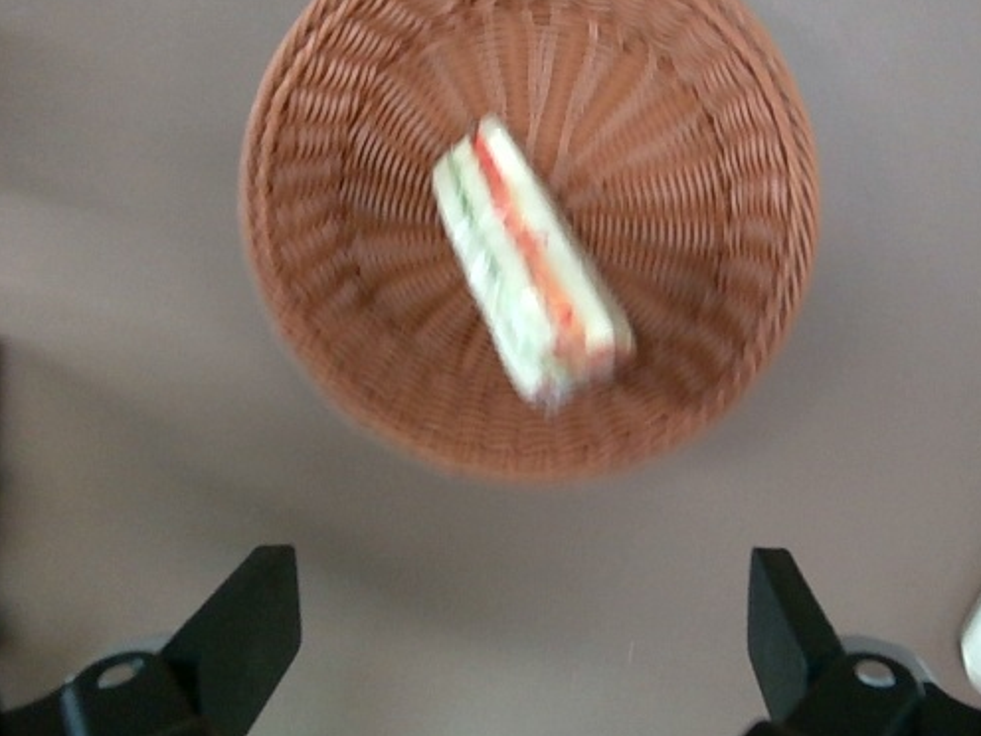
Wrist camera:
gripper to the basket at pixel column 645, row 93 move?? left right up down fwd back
The fingertips need to go 4.5 cm to the right, 12.7 cm up and 27.4 cm forward.
